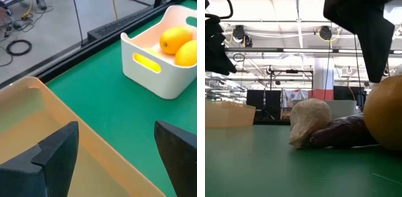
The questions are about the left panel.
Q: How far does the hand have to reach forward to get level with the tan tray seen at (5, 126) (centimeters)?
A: About 15.1 cm, forward only.
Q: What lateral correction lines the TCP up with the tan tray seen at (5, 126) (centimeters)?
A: Around 15.9 cm to the left.
